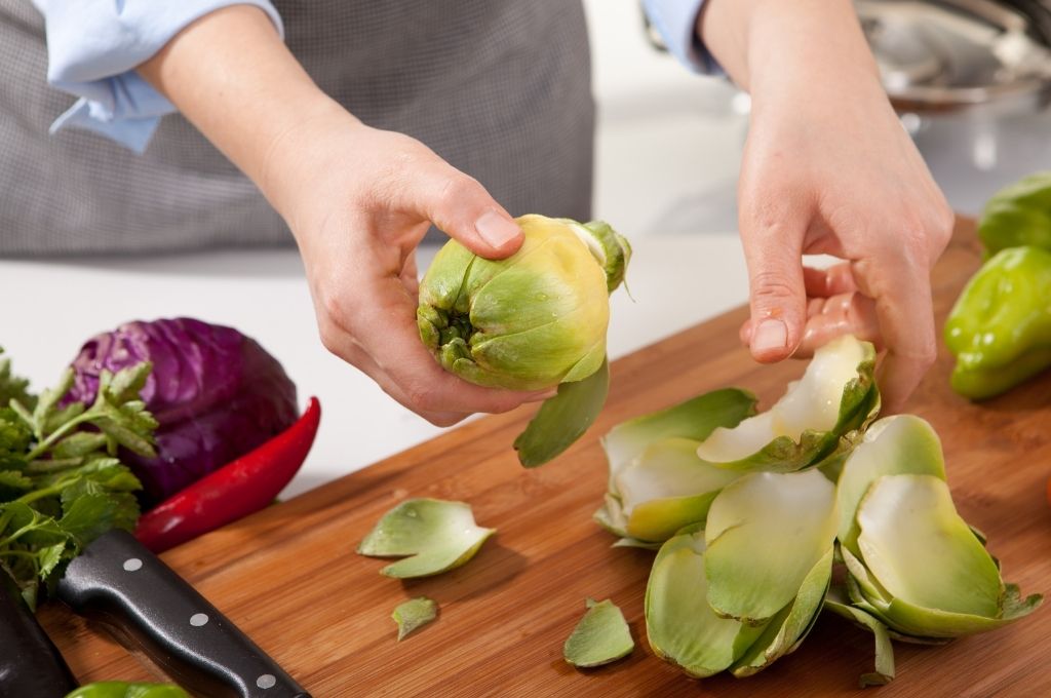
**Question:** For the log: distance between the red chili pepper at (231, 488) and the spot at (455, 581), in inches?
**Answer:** The distance is about 4.4 in.

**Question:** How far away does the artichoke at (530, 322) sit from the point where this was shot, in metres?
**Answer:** That's 0.700 m.

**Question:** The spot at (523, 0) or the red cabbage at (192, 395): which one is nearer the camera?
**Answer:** It's the red cabbage at (192, 395).

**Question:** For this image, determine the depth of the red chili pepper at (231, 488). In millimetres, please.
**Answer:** Its depth is about 833 mm.

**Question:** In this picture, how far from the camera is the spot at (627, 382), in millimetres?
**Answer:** Approximately 924 mm.

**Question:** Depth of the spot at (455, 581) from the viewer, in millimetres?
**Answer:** 791 mm from the camera.

